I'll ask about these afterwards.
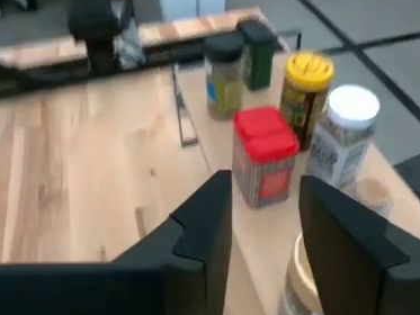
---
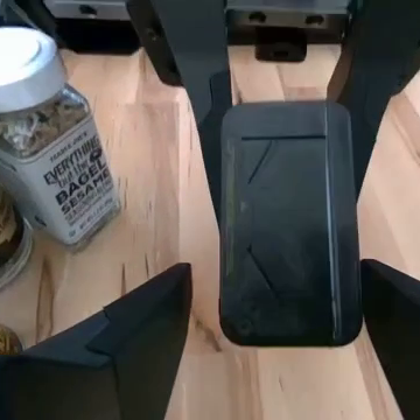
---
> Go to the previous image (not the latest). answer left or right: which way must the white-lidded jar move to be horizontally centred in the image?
left
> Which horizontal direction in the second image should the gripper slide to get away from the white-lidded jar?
right
